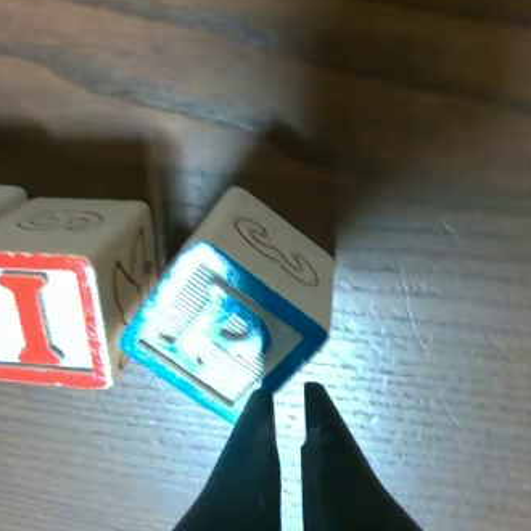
Wider than 1 cm? I mean the block located at (226,330). (Y/N) -> Y
Say the depth of the block located at (226,330). (in cm) Leave out the unit. -> 9.4
Tell me how far it is between the cube located at (55,271) and the block located at (226,330). (in cm) Leave out the unit. -> 3.3
